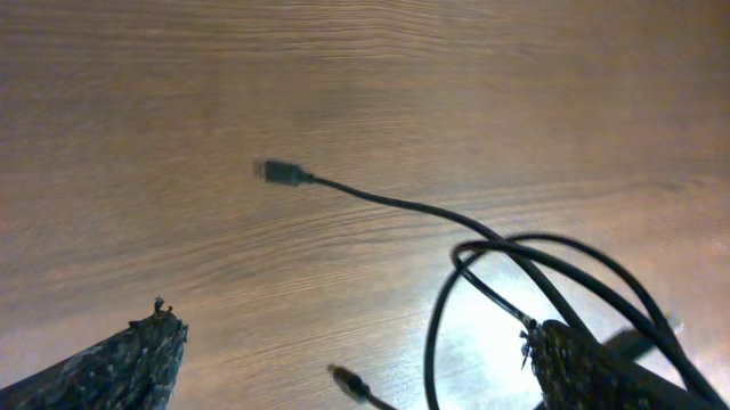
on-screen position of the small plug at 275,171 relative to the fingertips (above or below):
above
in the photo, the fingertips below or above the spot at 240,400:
above
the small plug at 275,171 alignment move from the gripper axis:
left 7.2 centimeters, down 3.3 centimeters
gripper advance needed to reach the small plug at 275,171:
20.7 centimeters
